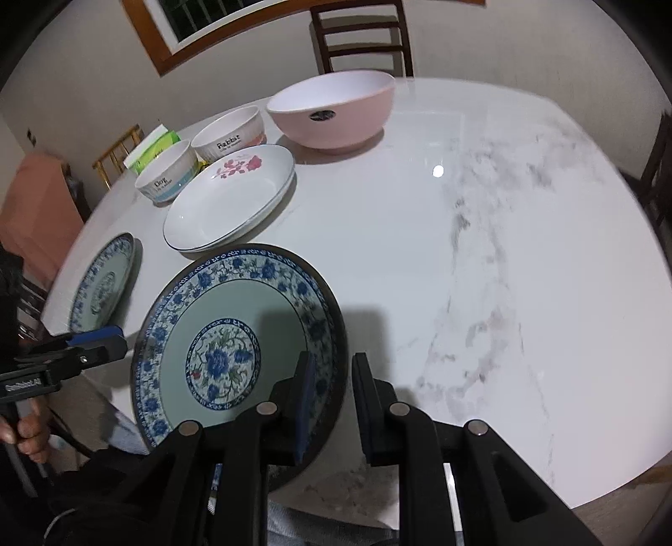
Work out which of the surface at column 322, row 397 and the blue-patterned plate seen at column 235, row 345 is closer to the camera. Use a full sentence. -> In the depth comparison of the surface at column 322, row 397 and the blue-patterned plate seen at column 235, row 345, the closer one is the surface at column 322, row 397.
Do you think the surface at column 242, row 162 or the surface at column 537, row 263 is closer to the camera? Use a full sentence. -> Depth-wise, of the surface at column 242, row 162 and the surface at column 537, row 263, the nearer is the surface at column 537, row 263.
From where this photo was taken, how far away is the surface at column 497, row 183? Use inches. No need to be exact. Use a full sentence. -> The surface at column 497, row 183 sits 8 inches from the camera.
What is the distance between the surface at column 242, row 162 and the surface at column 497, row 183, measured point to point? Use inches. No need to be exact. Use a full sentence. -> Taking depth into account, the surface at column 242, row 162 and the surface at column 497, row 183 are 12 inches apart.
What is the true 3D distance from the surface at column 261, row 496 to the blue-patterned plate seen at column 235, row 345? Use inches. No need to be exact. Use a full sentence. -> Measured in 3D, the distance from the surface at column 261, row 496 to the blue-patterned plate seen at column 235, row 345 is 6 inches.
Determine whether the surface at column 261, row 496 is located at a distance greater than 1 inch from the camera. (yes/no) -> Yes
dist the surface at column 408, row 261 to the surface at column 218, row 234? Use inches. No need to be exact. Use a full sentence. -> The vector from the surface at column 408, row 261 to the surface at column 218, row 234 has a length of 8 inches.
